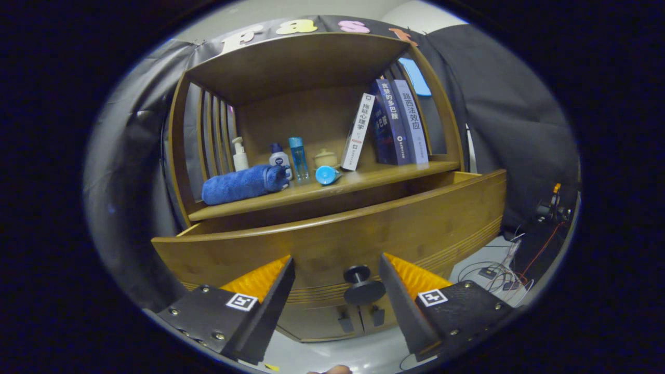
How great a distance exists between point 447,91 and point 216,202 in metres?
1.23

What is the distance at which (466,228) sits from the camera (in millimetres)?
168

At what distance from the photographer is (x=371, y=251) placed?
0.15 meters

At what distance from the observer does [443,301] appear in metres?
0.06

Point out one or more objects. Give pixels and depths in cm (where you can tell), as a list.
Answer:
- rolled blue towel (244, 183): 27.3 cm
- clear blue bottle (298, 157)
- small cream lidded jar (326, 157): 48.0 cm
- wooden cabinet (317, 202)
- white pump bottle (239, 154): 43.5 cm
- white book (358, 131): 41.1 cm

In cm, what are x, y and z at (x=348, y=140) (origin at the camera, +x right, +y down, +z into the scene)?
(3.7, -19.1, 50.8)

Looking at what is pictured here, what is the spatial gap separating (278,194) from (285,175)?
12.4cm

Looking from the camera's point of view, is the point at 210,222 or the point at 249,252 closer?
the point at 249,252

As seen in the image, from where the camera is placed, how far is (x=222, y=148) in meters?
0.38

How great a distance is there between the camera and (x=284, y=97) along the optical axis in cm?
50.8

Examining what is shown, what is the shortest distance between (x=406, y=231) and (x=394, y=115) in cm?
33.8

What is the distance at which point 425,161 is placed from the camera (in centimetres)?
35.6

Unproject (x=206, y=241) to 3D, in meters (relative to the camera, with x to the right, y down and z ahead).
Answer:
(-0.137, 0.058, 0.133)

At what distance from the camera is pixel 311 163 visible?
1.881ft

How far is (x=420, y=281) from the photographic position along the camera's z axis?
0.09 meters

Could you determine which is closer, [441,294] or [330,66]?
[441,294]

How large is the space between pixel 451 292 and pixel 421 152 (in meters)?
0.36

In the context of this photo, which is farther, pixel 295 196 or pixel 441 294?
pixel 295 196
